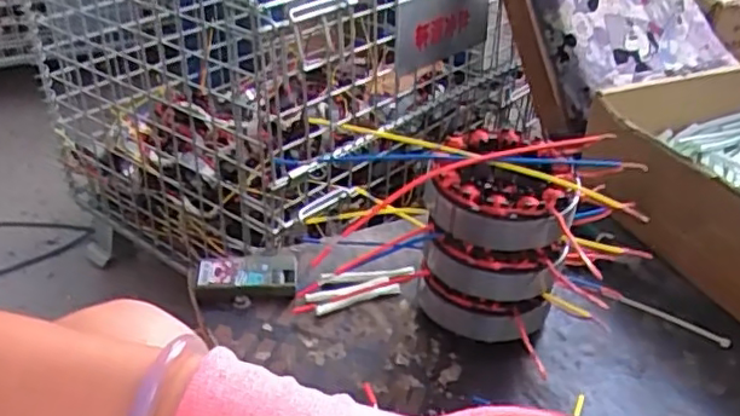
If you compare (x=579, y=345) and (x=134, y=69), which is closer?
(x=579, y=345)

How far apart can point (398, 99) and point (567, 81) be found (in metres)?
0.285

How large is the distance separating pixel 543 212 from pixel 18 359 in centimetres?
26.5

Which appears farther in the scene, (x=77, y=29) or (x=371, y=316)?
(x=77, y=29)

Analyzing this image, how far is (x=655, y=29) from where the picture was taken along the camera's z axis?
3.931 feet

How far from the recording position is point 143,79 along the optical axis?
124.4 cm

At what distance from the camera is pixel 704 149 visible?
60.0 centimetres

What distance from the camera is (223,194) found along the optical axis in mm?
1113

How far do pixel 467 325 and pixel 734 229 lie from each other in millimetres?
192

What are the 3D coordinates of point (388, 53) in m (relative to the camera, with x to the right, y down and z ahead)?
(0.044, -0.362, 1.676)

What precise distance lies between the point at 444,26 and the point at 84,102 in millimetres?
657

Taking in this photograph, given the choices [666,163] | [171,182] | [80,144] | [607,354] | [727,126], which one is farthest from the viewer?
[80,144]

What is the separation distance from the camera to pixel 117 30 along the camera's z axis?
117.3 centimetres

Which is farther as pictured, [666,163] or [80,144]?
[80,144]

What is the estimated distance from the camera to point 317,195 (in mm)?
1079

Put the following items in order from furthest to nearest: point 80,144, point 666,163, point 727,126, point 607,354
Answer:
point 80,144
point 727,126
point 666,163
point 607,354

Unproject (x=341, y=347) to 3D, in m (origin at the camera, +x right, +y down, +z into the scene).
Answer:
(-0.018, 0.087, 0.446)

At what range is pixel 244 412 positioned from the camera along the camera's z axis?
0.944 ft

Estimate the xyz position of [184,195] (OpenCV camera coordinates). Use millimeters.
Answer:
(-305, -21, 1174)

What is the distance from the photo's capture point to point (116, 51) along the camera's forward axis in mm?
1207

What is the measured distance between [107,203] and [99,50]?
0.974 ft

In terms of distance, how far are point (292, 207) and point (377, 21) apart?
72.4cm

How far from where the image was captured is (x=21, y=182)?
5.647ft
